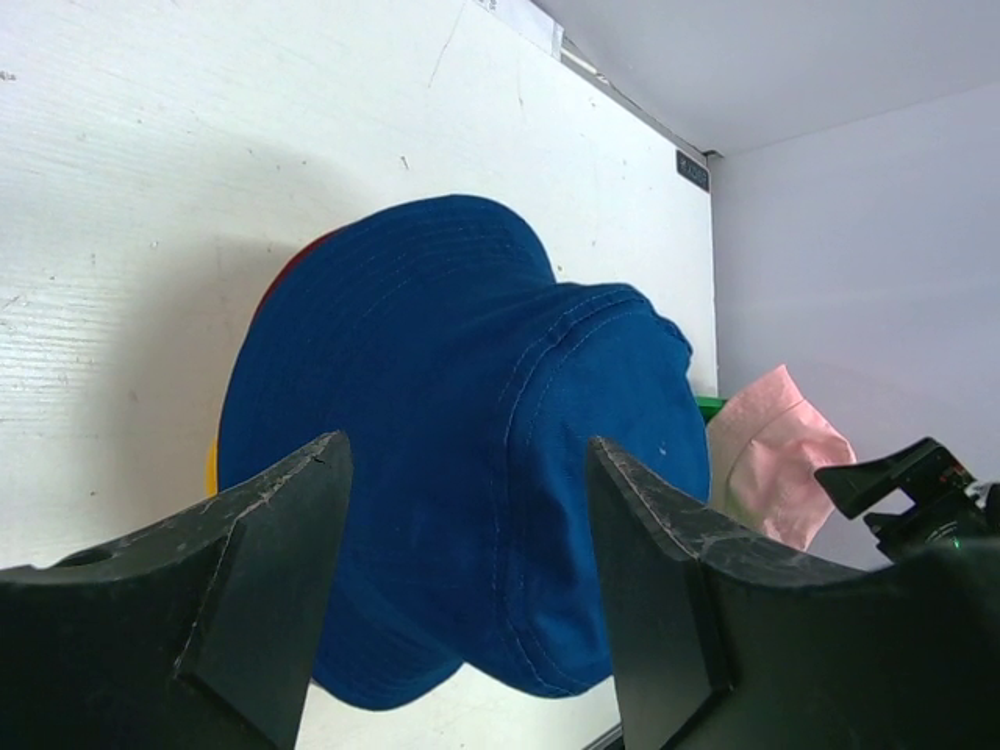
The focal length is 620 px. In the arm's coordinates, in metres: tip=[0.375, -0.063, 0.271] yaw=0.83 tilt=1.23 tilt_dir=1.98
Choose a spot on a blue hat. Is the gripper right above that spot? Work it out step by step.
Blue hat: at (425, 335)
Where the gripper would land: (115, 459)
Gap right in the image ≈ 0.043 m
Gap up in the image ≈ 0.046 m
Image right, in the arm's axes = (cos(yaw), sin(yaw)) = (cos(0.83), sin(0.83)) = (0.675, 0.738)
Image up, in the arm's axes = (-sin(yaw), cos(yaw)) = (-0.738, 0.675)
Move = gap right * image right + gap up * image up = 0.043 * (0.675, 0.738) + 0.046 * (-0.738, 0.675) = (-0.005, 0.063) m
Target = tip + move = (0.375, -0.063) + (-0.005, 0.063) = (0.370, 0.000) m
Length of the move = sqrt((-0.005)^2 + 0.063^2) = 0.063 m
Lined up (within 0.02 m)? 0.063 >= 0.02, so no
